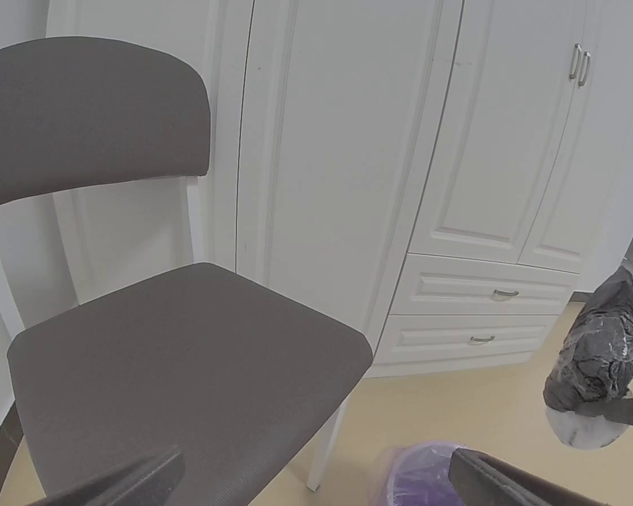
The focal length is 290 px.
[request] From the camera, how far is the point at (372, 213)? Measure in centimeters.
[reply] 65.1
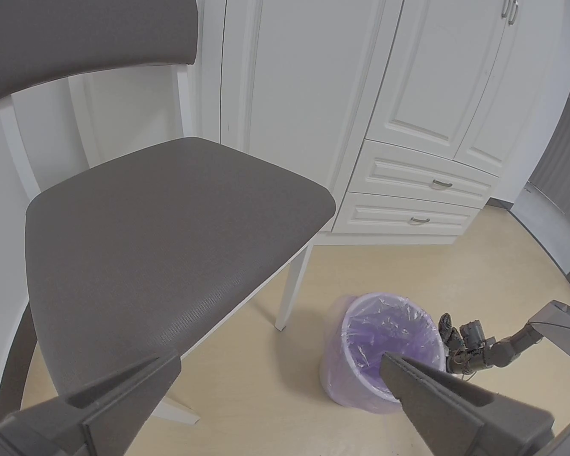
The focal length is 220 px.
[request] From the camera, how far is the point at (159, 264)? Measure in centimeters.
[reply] 18.0
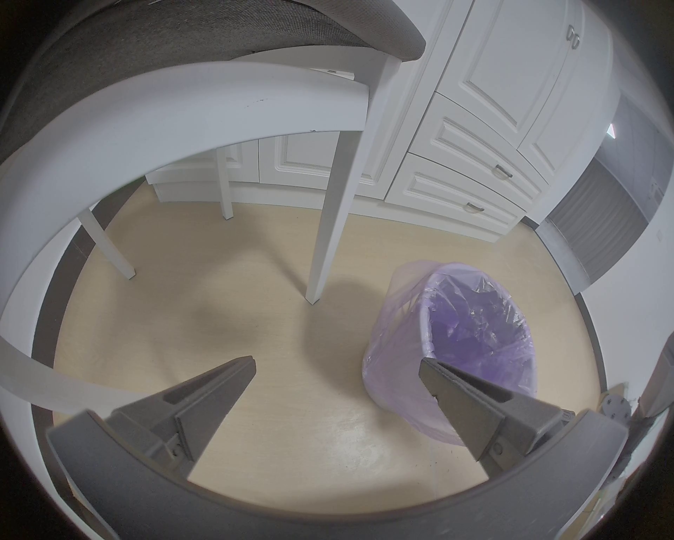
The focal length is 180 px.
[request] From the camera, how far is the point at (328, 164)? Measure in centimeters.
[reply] 46.9
